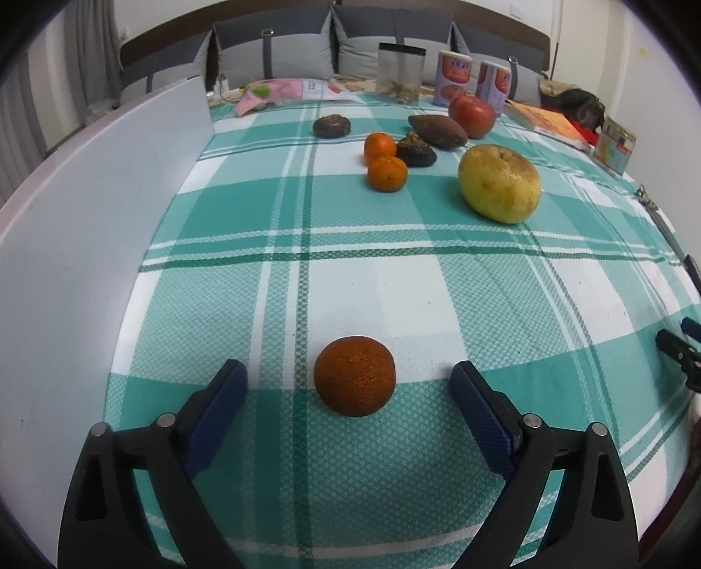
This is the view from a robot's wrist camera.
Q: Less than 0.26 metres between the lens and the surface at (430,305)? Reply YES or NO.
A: YES.
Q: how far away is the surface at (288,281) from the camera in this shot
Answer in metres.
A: 0.147
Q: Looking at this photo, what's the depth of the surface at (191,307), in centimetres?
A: 13.5
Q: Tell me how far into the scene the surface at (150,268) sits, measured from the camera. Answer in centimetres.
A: 15.5
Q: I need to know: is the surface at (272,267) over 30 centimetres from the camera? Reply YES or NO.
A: NO.
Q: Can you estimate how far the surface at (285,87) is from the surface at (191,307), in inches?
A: 16.0
